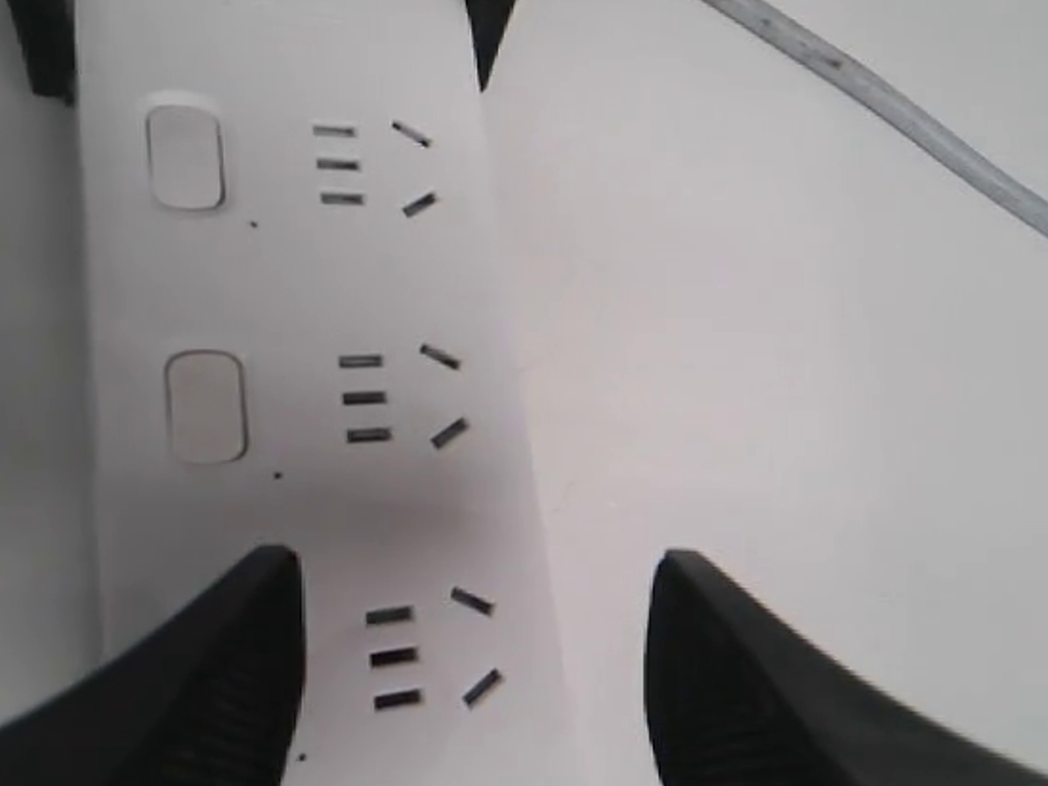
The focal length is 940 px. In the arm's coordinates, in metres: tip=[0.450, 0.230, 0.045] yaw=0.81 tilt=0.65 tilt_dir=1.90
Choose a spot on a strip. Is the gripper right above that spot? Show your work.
Strip: at (911, 126)
Spot straight below the gripper: (408, 652)
Offset right in the image ≈ 0.153 m
Offset up in the image ≈ 0.138 m
Image right, in the arm's axes = (cos(yaw), sin(yaw)) = (cos(0.81), sin(0.81)) = (0.689, 0.724)
Image up, in the arm's axes = (-sin(yaw), cos(yaw)) = (-0.724, 0.689)
Move = offset right × image right + offset up × image up = 0.153 × (0.689, 0.724) + 0.138 × (-0.724, 0.689) = (0.006, 0.206) m
New position = tip + move = (0.450, 0.230) + (0.006, 0.206) = (0.456, 0.436) m
Distance to move = √(0.006² + 0.206²) = 0.206 m
Lined up (within 0.02 m)? 0.206 ≥ 0.02, so no
